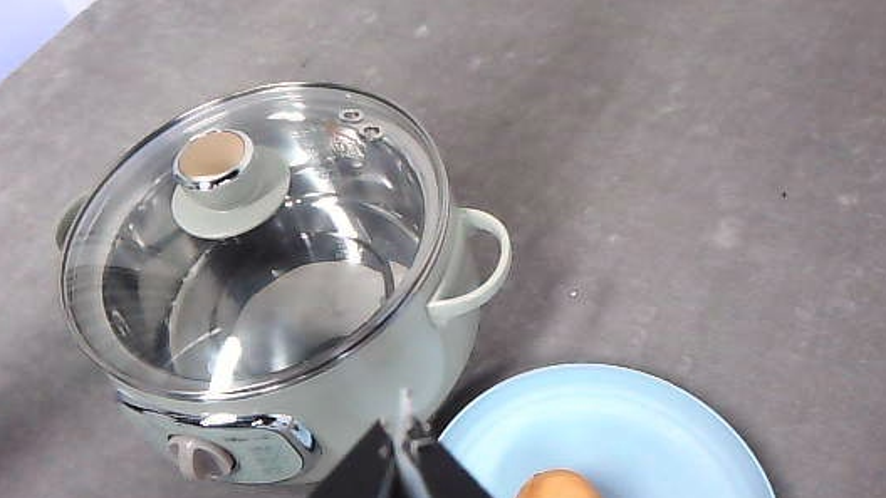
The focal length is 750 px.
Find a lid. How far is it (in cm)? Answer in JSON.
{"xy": [269, 191], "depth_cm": 43.5}
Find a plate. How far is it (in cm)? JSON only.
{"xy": [667, 461], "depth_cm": 45.0}
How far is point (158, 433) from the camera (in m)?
0.439
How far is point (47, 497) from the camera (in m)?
0.531
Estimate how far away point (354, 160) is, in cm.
50.7
